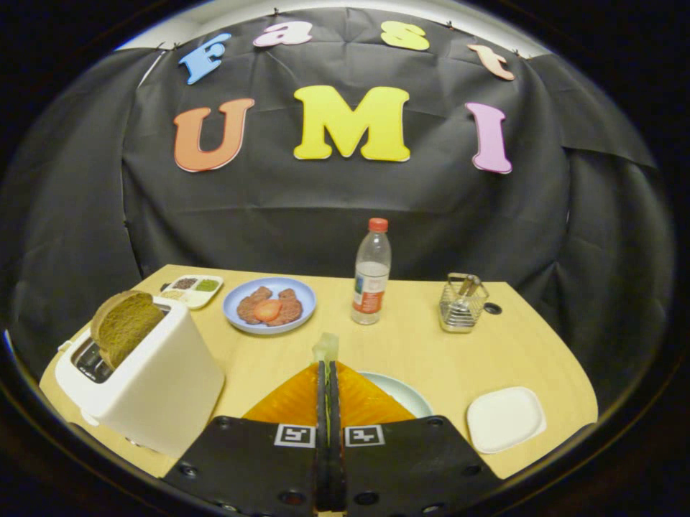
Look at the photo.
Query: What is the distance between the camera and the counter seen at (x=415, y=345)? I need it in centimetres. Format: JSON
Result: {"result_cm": 39.1}
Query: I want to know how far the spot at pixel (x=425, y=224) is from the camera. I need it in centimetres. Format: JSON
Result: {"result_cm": 72.8}
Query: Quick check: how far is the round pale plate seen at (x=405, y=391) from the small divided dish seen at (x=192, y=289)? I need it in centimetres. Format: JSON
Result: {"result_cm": 53.6}
